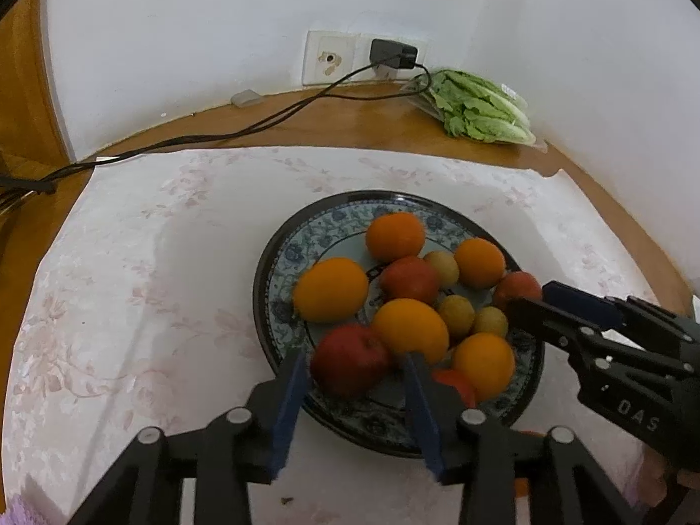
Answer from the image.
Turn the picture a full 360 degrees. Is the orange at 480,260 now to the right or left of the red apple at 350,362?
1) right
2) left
1) right
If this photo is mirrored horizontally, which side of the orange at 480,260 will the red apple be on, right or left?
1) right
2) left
1) right
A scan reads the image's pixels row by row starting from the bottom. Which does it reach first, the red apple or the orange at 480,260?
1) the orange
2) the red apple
2) the red apple
